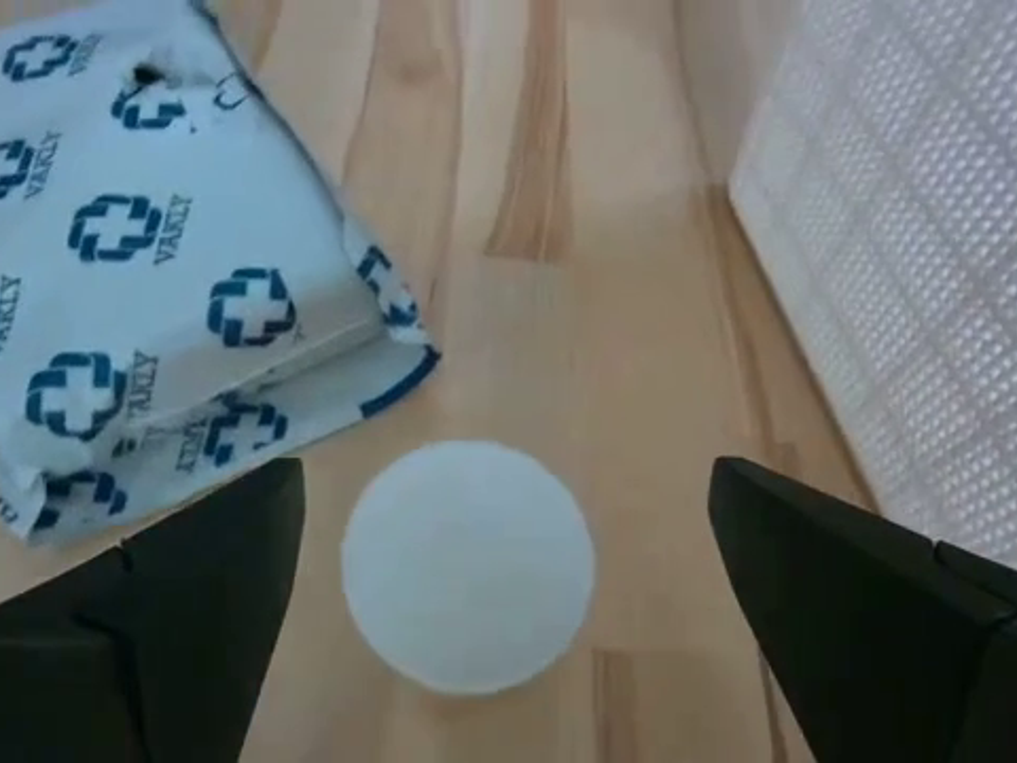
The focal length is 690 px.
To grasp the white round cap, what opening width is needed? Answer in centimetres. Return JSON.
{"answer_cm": 4.4}
